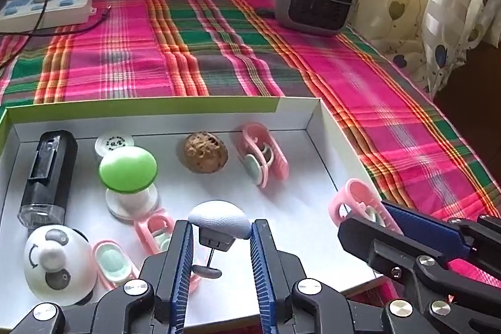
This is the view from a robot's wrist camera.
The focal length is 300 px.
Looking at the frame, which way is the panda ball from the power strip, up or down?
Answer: down
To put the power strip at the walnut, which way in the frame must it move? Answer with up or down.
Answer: down
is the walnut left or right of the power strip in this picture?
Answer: right
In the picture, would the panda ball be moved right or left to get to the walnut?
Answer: right
